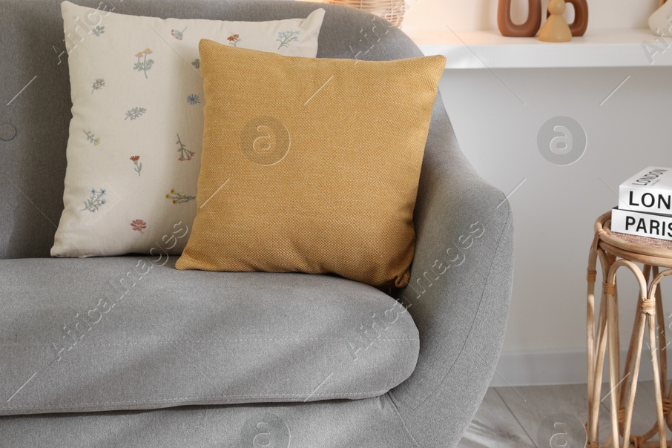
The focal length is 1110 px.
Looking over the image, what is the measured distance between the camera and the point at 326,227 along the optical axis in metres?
1.85

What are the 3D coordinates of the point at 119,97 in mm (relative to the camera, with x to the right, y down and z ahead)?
(-387, -225, 2038)

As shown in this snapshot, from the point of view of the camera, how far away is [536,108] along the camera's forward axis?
2619 mm

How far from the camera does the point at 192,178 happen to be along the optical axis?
2.03 meters

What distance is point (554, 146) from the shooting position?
2.64m

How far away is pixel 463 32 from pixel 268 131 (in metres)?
0.87

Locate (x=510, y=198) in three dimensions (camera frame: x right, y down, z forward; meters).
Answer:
(0.42, -0.06, 2.65)

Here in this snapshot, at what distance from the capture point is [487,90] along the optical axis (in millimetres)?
2600

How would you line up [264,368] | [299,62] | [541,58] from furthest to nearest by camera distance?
[541,58]
[299,62]
[264,368]

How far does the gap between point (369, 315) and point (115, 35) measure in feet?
2.50

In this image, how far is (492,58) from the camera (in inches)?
95.2

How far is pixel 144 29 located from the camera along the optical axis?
6.84ft

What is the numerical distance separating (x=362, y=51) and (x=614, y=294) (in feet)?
2.29

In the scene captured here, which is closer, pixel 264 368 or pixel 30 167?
pixel 264 368

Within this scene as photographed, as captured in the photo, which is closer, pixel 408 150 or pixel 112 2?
pixel 408 150

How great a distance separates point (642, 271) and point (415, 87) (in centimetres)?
53

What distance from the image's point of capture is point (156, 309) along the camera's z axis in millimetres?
1691

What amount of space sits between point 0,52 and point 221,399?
925mm

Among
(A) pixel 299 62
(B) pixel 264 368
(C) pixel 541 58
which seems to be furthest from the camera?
(C) pixel 541 58

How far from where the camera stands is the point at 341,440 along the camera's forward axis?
1.72 metres

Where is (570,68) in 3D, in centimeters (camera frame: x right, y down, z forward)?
(55, -36, 258)

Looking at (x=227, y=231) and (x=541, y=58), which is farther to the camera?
(x=541, y=58)

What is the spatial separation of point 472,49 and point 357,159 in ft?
2.14
